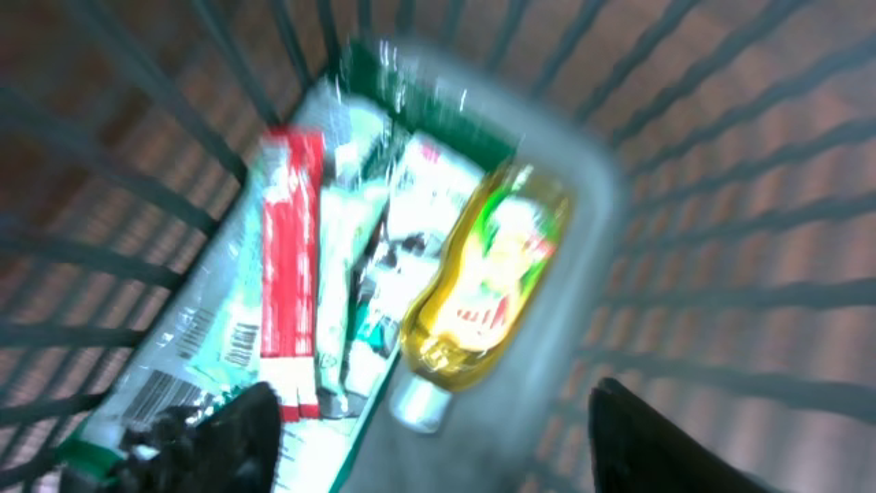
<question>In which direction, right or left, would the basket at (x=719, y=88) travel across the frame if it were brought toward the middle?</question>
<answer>left</answer>
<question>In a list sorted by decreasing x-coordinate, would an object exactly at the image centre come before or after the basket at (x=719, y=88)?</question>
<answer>after</answer>
